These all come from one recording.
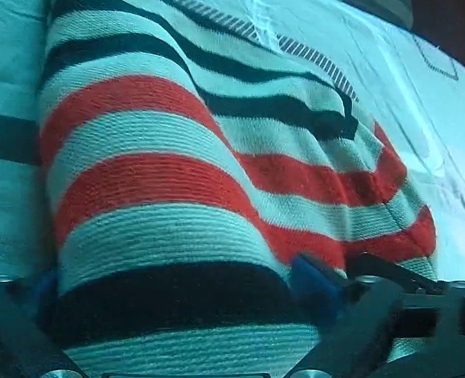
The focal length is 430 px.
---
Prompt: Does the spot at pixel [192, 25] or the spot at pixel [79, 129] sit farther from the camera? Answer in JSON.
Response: {"value": "spot at pixel [192, 25]"}

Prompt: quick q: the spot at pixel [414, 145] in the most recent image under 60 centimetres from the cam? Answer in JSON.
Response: {"value": true}

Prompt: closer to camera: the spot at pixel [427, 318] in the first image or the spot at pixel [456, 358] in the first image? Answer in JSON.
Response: {"value": "spot at pixel [456, 358] in the first image"}

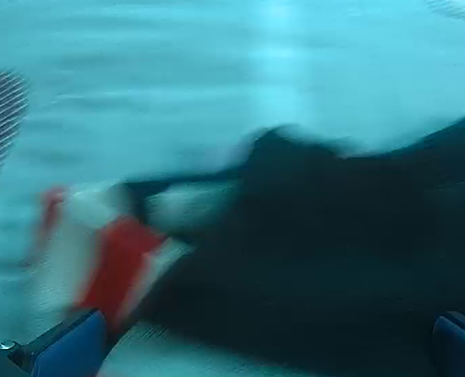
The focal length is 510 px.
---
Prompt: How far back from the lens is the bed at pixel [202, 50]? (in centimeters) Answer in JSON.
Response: {"value_cm": 26.0}

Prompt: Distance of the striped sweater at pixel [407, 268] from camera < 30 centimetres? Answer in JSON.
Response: {"value": true}

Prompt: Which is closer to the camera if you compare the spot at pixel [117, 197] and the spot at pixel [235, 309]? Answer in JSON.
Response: {"value": "spot at pixel [235, 309]"}

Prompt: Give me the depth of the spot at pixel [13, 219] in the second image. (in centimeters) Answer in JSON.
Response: {"value_cm": 18.5}

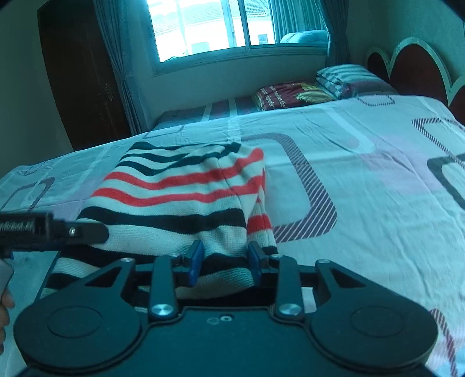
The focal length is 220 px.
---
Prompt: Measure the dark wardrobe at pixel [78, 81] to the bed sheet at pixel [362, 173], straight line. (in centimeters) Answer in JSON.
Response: {"value_cm": 234.5}

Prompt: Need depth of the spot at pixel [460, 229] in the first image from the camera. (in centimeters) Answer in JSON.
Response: {"value_cm": 41.6}

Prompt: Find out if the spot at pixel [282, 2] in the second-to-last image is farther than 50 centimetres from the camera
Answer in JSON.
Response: {"value": false}

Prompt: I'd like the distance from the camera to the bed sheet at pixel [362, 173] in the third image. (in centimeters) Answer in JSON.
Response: {"value_cm": 25.4}

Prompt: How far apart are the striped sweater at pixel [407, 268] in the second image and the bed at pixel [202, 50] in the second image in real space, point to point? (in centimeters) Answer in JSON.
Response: {"value_cm": 16.0}

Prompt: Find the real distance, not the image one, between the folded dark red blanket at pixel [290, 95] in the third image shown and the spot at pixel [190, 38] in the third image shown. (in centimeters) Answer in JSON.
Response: {"value_cm": 113.5}

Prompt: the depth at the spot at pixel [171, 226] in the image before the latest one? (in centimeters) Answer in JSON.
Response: {"value_cm": 17.2}

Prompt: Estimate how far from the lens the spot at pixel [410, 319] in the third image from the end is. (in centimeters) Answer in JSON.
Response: {"value_cm": 9.0}

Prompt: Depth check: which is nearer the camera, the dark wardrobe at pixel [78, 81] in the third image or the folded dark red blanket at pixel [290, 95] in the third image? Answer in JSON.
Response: {"value": "folded dark red blanket"}

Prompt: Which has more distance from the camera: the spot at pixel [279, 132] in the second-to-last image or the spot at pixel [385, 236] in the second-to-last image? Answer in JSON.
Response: {"value": "spot at pixel [279, 132] in the second-to-last image"}

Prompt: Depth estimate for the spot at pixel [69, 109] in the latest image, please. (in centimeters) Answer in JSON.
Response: {"value_cm": 166.9}

